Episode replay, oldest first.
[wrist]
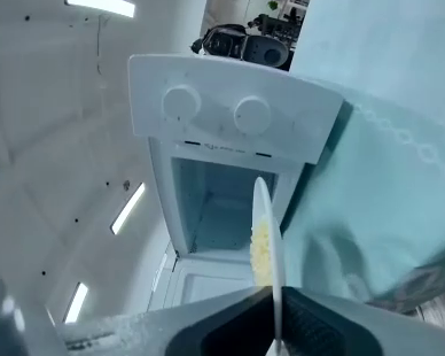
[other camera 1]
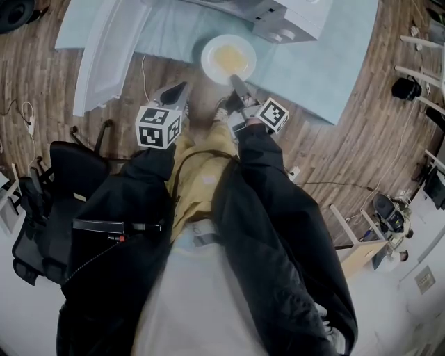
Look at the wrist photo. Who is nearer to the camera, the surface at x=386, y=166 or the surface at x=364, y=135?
The surface at x=386, y=166.
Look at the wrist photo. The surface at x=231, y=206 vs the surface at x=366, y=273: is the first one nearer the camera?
No.
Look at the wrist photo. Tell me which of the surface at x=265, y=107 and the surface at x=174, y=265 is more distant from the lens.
The surface at x=174, y=265.
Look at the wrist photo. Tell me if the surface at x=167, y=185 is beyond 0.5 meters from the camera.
No.
